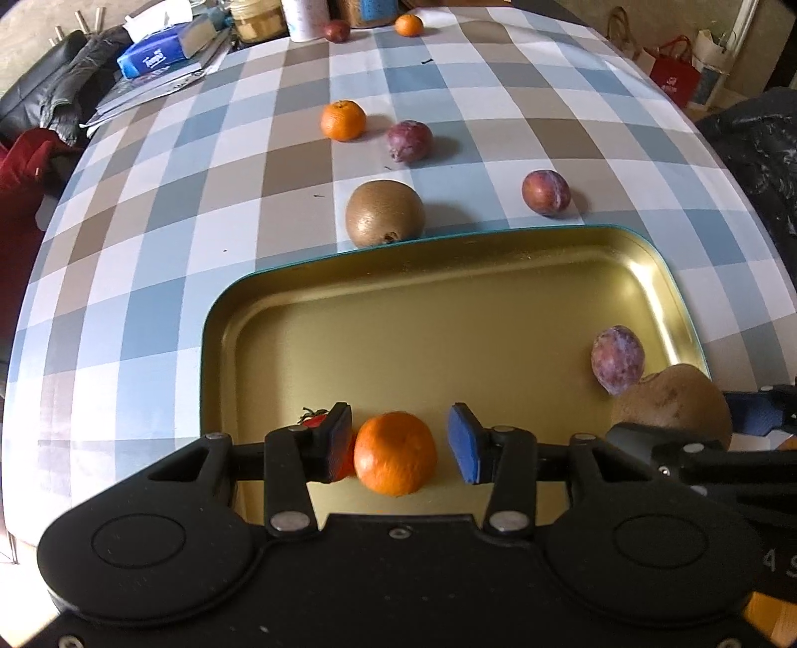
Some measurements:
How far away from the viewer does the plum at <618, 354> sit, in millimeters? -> About 189 millimeters
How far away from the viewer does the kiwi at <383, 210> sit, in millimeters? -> About 215 millimeters
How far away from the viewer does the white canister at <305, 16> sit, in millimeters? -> About 379 millimeters
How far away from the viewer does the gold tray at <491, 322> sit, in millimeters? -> About 231 millimeters
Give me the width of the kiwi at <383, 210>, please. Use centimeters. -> About 4.9 centimeters
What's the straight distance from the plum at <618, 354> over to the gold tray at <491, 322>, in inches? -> About 3.3 inches
